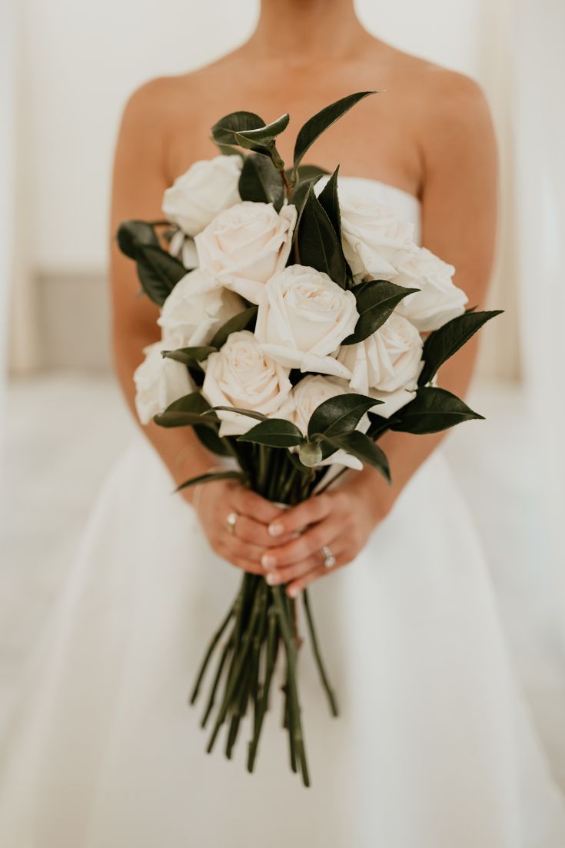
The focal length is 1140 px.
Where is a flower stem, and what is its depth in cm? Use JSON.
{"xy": [319, 655], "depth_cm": 105.9}
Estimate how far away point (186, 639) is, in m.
1.126
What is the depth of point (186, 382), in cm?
93.3
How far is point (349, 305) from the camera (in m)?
0.854
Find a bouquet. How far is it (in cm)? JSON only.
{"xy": [285, 361], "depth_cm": 86.0}
